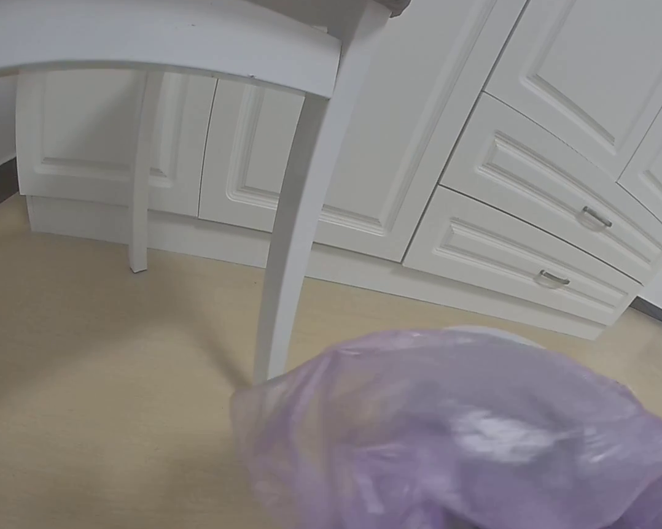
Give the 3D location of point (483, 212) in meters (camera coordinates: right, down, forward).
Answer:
(0.296, -0.114, 0.594)

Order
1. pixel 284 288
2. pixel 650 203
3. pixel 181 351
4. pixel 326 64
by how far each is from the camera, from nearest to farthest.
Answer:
pixel 326 64, pixel 284 288, pixel 181 351, pixel 650 203

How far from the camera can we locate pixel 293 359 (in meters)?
0.48

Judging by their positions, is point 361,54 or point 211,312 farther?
point 211,312

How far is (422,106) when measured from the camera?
0.50 metres

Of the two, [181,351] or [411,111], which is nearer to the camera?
[181,351]

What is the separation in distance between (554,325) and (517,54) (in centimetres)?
72.0

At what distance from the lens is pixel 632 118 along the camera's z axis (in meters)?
0.47

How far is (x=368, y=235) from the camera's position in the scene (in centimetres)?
62.5

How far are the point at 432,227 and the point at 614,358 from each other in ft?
2.77

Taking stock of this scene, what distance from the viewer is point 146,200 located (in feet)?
1.68

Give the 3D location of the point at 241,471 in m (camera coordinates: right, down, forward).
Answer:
(-0.111, 0.221, 0.310)

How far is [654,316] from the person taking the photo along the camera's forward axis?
4.948 feet

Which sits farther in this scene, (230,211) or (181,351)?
(230,211)

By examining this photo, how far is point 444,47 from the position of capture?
455 millimetres

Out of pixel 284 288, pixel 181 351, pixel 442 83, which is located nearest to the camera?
pixel 284 288

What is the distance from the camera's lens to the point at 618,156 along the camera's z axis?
516 millimetres

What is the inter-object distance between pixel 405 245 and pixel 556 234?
0.35 m

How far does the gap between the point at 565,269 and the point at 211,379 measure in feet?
2.62

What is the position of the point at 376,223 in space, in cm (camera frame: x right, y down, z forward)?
(8.5, -8.0, 61.4)

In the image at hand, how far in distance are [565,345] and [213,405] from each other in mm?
905

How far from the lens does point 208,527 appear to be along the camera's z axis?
24.4 centimetres

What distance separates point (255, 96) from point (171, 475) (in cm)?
52.4
